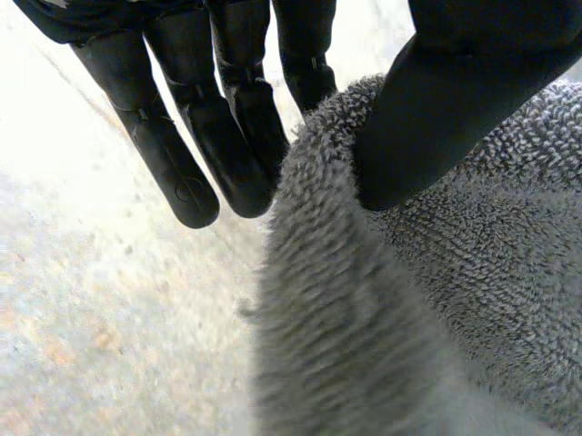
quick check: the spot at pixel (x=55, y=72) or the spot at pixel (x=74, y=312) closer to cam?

spot at pixel (x=74, y=312)

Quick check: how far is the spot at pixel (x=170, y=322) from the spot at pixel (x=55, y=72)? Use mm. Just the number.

486

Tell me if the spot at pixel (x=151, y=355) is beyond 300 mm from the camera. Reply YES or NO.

YES.

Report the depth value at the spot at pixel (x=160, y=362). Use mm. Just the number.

561

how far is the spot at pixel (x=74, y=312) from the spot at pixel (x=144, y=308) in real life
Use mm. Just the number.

100

